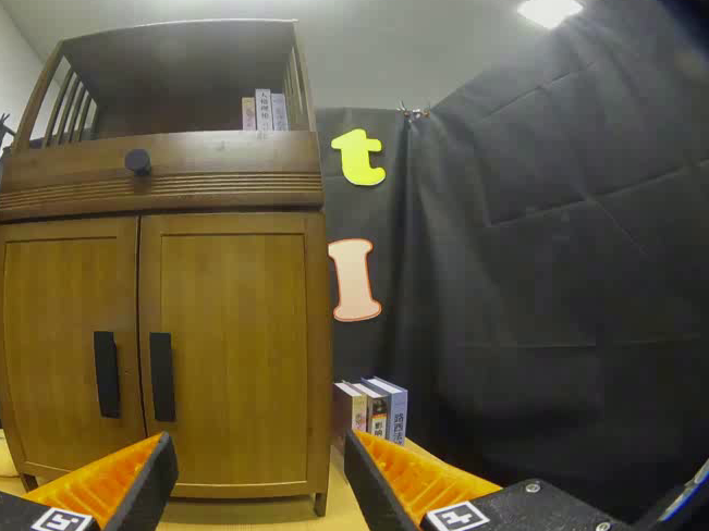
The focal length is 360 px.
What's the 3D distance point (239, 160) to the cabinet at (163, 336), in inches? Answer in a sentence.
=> The distance separating point (239, 160) and the cabinet at (163, 336) is roughly 12.9in.
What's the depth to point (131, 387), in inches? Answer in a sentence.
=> From the viewpoint of this photo, point (131, 387) is 15.9in away.
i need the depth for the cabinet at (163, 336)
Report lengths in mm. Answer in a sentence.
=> The cabinet at (163, 336) is at a depth of 412mm.
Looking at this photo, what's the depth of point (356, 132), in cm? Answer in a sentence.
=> Seen from the camera, point (356, 132) lies at a depth of 133.5cm.
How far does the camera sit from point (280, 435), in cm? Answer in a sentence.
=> The z-distance from the camera to point (280, 435) is 46.6cm.
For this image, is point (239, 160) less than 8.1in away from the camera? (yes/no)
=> No.
